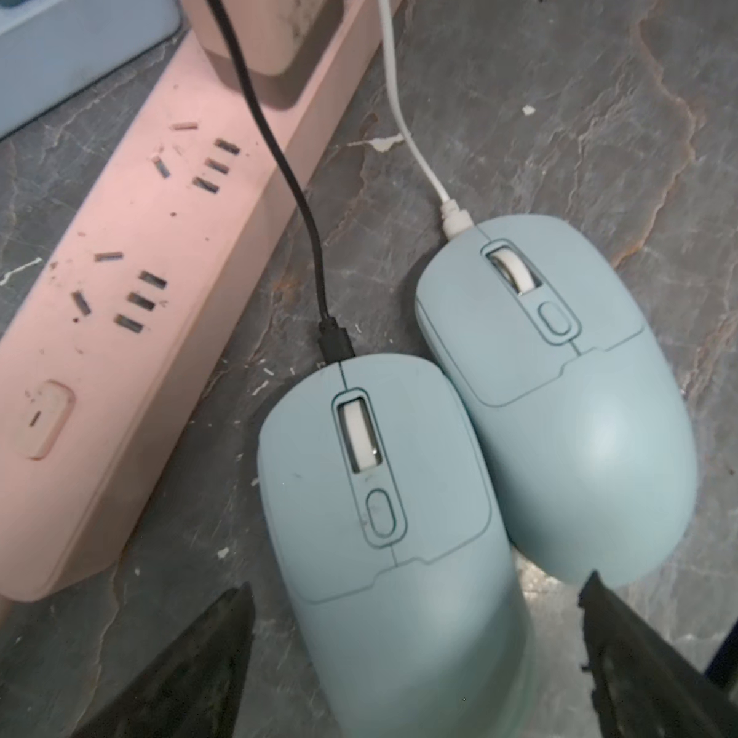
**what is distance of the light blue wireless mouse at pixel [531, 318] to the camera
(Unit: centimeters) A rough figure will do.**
Estimated at 11 centimeters.

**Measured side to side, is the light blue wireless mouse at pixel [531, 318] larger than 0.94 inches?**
yes

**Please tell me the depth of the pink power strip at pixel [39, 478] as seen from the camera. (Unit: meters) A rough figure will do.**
Roughly 0.10 meters from the viewpoint.

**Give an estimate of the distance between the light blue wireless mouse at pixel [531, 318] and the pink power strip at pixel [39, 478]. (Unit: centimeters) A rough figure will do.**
They're about 13 centimeters apart.

